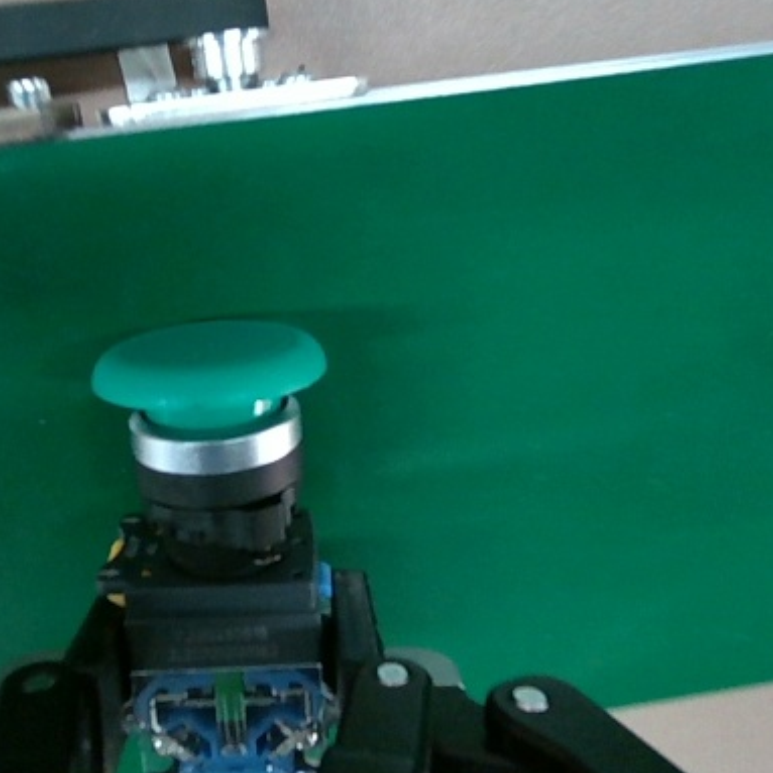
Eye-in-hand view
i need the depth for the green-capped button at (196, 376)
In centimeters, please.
13.1 cm
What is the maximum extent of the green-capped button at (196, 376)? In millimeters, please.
39 mm
